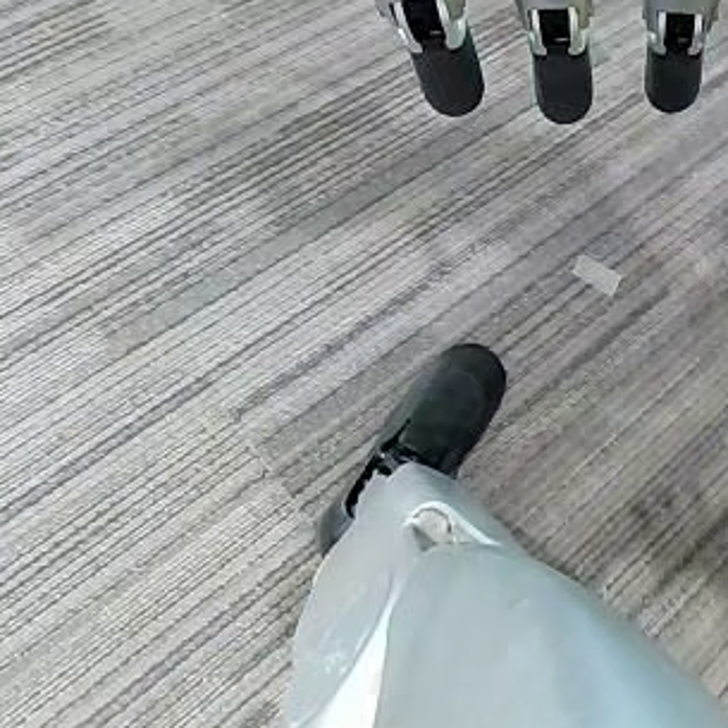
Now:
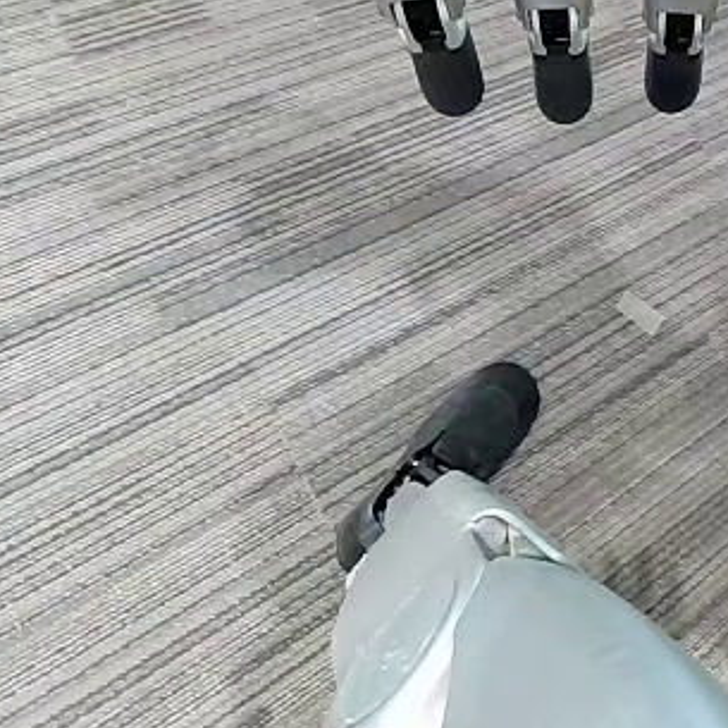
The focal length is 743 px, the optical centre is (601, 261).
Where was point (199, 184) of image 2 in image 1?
[127, 205]
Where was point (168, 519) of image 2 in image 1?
[147, 537]
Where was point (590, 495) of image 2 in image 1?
[566, 459]
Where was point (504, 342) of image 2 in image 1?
[462, 322]
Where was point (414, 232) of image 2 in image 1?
[356, 224]
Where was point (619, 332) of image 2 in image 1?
[577, 297]
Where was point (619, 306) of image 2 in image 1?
[575, 271]
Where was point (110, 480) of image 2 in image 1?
[85, 509]
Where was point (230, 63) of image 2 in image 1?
[140, 74]
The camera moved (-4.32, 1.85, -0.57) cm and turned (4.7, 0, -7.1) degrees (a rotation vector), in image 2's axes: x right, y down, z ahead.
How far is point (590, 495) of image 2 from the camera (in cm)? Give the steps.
In image 1: (566, 459)
Lens distortion: small
Corrected for the turn = (566, 459) rotated by (-4.7, 0, 7.1) degrees = (536, 520)
Disparity in x = 536 − 590 = -54 px
Pixels from centre = 536 − 601 = -65 px
Depth = (focal length × move right − pixels from centre × move ahead) ÷ disparity = (743 × (-4.32) − (-65) × (-0.57)) ÷ (-54) = (-3209.76 − 37.05) ÷ (-54) = -3246.81 ÷ (-54) = 60.1 cm
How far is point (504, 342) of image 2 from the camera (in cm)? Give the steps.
In image 1: (462, 322)
Lens distortion: small
Corrected for the turn = (462, 322) rotated by (-4.7, 0, 7.1) degrees = (450, 366)
Disparity in x = 450 − 504 = -54 px
Pixels from centre = 450 − 601 = -151 px
Depth = (focal length × move right − pixels from centre × move ahead) ÷ disparity = (743 × (-4.32) − (-151) × (-0.57)) ÷ (-54) = (-3209.76 − 86.07) ÷ (-54) = -3295.83 ÷ (-54) = 61.0 cm
